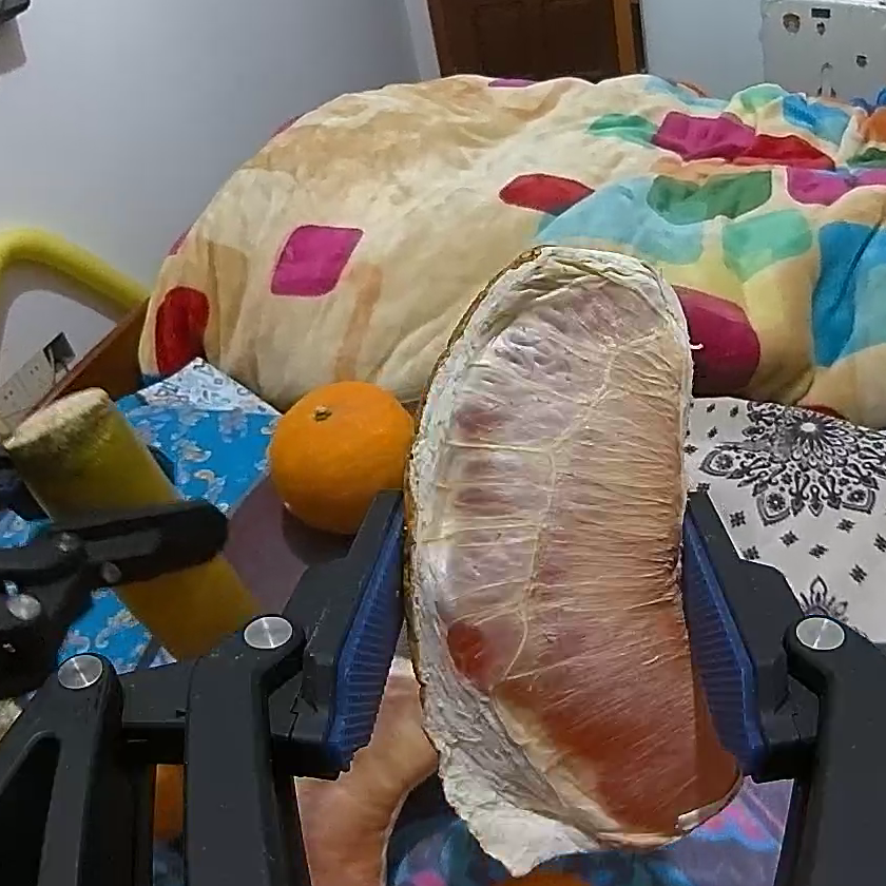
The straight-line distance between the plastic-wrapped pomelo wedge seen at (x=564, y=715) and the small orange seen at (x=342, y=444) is 17.4 centimeters.
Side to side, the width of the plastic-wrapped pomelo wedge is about 4.5 centimeters.
